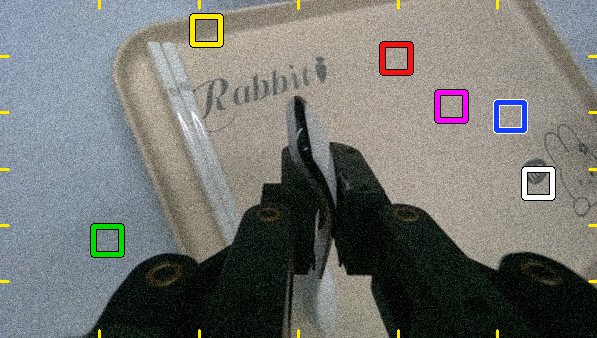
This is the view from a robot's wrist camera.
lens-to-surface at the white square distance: 0.248 metres
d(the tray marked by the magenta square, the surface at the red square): 0.058 metres
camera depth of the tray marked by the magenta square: 0.243 metres
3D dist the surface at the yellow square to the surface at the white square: 0.279 metres
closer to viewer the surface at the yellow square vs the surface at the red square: the surface at the yellow square
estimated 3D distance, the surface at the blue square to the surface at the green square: 0.309 metres
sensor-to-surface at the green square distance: 0.149 metres
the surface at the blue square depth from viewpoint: 0.261 metres
